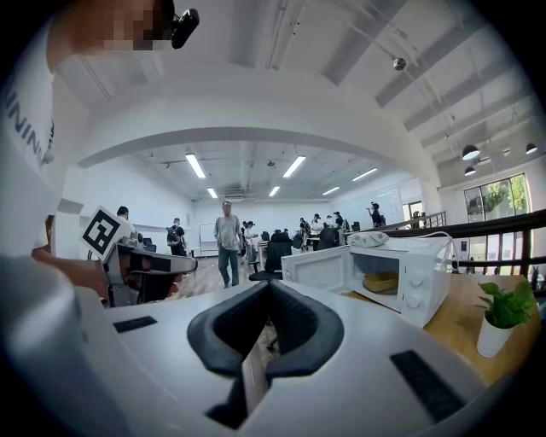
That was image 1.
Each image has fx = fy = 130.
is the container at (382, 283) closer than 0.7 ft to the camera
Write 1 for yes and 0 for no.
0

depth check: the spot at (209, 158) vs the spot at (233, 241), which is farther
the spot at (209, 158)

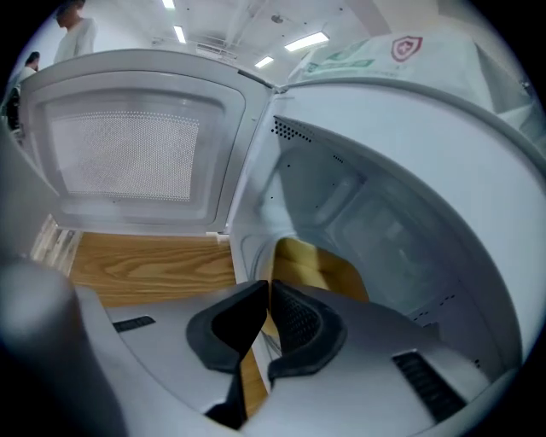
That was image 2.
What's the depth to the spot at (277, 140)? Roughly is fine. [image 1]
5 ft

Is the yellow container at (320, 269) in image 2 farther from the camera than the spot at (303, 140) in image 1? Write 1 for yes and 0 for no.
0

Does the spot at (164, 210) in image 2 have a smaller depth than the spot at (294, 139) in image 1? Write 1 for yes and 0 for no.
1

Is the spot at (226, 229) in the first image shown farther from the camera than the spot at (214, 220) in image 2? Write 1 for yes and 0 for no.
1

